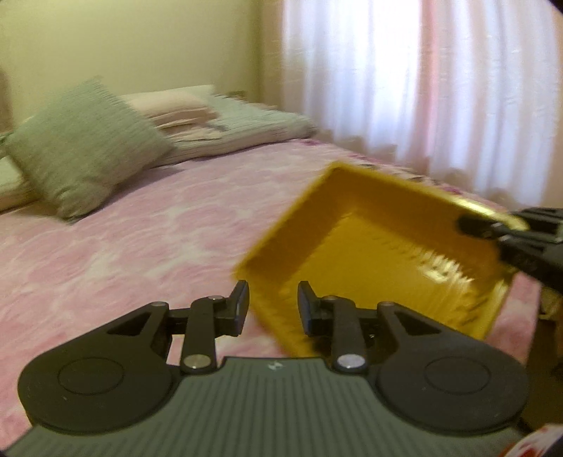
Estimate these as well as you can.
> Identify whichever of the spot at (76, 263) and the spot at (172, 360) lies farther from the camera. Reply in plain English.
Of the spot at (76, 263) and the spot at (172, 360), the one farther from the camera is the spot at (76, 263).
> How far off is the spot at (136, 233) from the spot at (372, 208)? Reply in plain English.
Measured point to point, the spot at (372, 208) and the spot at (136, 233) are 41.3 cm apart.
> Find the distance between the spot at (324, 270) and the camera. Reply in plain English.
From the lens, the spot at (324, 270) is about 33.1 cm away.
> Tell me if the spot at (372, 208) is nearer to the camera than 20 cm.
nope
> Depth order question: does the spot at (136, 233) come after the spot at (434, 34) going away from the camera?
nope
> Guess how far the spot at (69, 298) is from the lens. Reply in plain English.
In camera coordinates, the spot at (69, 298) has a depth of 28.4 cm.
